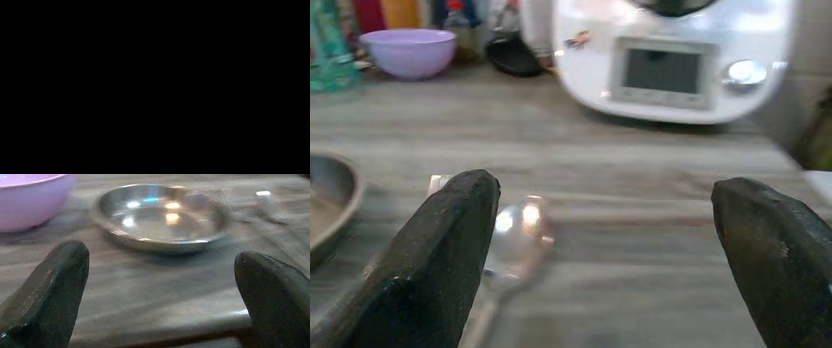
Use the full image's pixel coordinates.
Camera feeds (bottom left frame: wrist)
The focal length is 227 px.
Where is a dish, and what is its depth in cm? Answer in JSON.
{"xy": [161, 217], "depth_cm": 29.0}
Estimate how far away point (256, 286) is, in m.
0.08
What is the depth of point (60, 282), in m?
0.07
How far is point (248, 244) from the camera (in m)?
0.26
